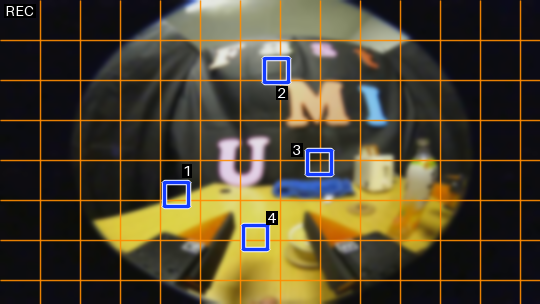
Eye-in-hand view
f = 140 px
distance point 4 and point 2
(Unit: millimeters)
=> 899 mm
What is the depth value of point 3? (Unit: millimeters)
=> 634 mm
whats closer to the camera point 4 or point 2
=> point 4
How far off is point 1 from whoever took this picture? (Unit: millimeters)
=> 637 mm
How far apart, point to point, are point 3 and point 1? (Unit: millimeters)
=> 841 mm
